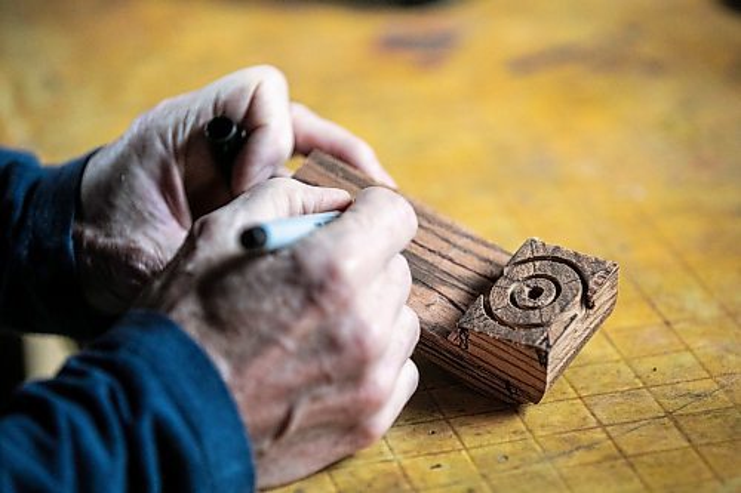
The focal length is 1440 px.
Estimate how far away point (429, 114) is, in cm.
90.2
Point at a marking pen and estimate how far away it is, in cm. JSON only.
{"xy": [283, 231], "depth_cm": 57.9}
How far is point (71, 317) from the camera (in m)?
0.76
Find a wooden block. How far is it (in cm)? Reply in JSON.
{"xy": [494, 298], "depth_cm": 62.7}
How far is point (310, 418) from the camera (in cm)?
58.4
